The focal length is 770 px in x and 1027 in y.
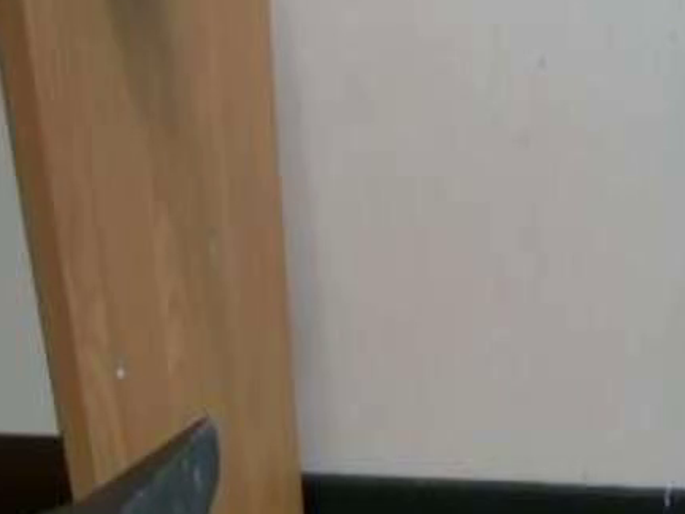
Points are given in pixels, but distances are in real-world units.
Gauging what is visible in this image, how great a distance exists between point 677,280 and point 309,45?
0.370 metres

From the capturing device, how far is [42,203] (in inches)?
13.60

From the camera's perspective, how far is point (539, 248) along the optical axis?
703mm

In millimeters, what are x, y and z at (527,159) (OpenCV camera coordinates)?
(165, -66, 681)

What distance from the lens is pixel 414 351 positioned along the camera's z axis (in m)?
0.752

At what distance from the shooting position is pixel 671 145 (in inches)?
25.85

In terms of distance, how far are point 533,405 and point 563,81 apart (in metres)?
0.243

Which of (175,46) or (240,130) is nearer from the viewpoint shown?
(175,46)

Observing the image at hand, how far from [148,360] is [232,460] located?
0.143 m

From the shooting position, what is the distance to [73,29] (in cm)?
35.5

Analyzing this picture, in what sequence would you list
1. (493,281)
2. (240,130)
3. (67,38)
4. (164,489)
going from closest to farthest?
(164,489) → (67,38) → (240,130) → (493,281)

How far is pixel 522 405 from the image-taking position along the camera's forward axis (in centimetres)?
75.1

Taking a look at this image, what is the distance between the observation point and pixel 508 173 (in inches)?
27.05

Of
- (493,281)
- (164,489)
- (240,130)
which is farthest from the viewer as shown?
(493,281)

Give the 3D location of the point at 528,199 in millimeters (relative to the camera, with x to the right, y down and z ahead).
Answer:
(170, -40, 691)

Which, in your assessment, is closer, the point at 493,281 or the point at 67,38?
the point at 67,38

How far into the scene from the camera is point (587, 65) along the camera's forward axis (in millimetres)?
651

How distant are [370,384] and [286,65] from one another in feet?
0.795

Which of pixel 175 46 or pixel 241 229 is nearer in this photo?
pixel 175 46

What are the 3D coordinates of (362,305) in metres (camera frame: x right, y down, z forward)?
(0.021, 0.035, 0.744)

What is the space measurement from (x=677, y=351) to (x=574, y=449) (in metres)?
0.128

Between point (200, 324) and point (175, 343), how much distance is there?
0.042 meters

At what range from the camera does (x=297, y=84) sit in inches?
27.24
